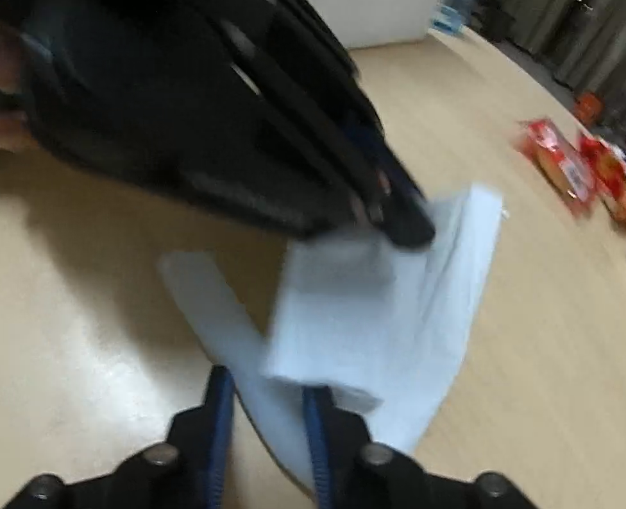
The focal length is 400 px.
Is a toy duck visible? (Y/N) N
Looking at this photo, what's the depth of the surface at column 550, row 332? 6.5 inches
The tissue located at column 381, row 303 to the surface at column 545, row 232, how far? 5.5 inches
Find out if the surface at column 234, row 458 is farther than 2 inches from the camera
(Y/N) Y
